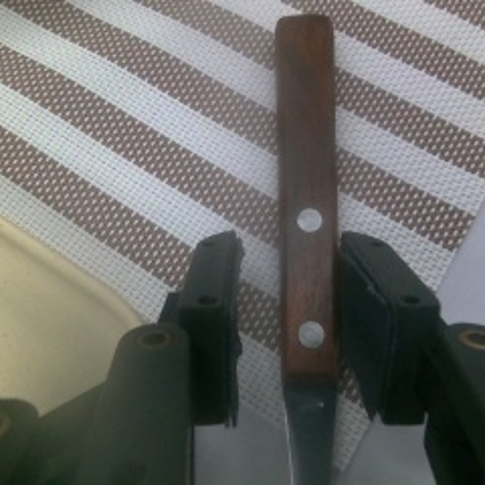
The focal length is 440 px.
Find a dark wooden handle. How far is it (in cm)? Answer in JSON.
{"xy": [306, 31], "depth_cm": 10.0}
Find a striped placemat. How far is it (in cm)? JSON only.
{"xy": [85, 106], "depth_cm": 12.5}
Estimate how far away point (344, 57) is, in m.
0.13
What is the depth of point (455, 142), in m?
0.12
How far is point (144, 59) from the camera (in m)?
0.13
